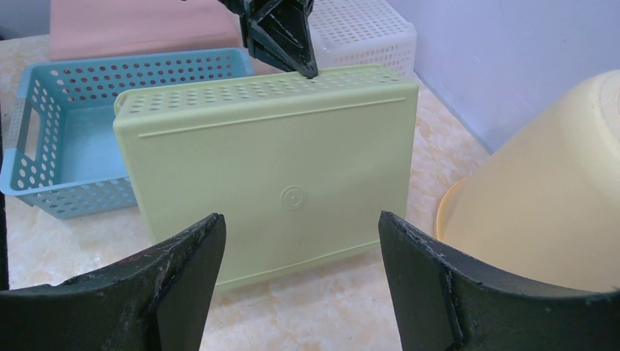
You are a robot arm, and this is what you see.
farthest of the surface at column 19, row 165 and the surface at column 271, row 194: surface at column 19, row 165
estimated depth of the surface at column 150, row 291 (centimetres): 7.9
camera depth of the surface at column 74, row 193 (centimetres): 35.0
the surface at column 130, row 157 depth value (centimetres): 23.5
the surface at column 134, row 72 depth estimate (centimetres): 47.1
